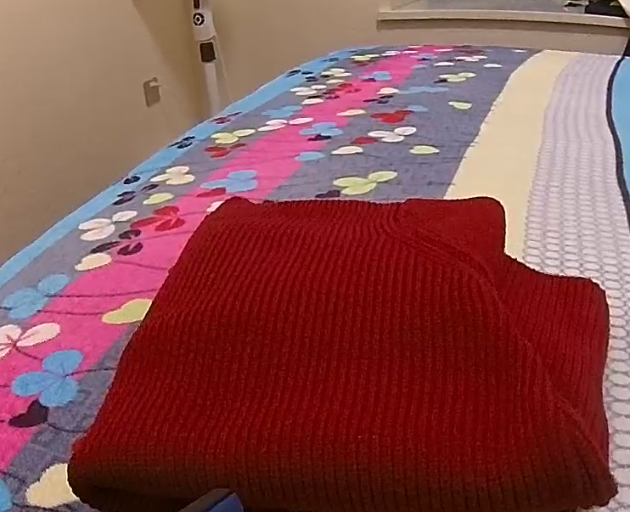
- Can you tell how far the point at <111, 452> is from the camera?
1: 530mm
2: 159mm
3: 968mm
4: 291mm
- 4
- Can you tell how far the point at <104, 16> is from the camera?
1: 1277mm
2: 1918mm
- 2
- Can you tell how far the point at <266, 500> is from the camera?
1: 269mm
2: 183mm
- 1
- Can you tell how far the point at <159, 4> is from the camera?
1: 2107mm
2: 4346mm
- 1
- Can you tell how far the point at <472, 490> is from the camera?
1: 137mm
2: 238mm
- 2
- Can you tell how far the point at <542, 67> is from the camera?
1: 482mm
2: 292mm
3: 1308mm
4: 794mm
- 3
- Checking: how far is the point at <472, 490> from the point at <104, 16>?
1: 1418mm
2: 2051mm
- 2
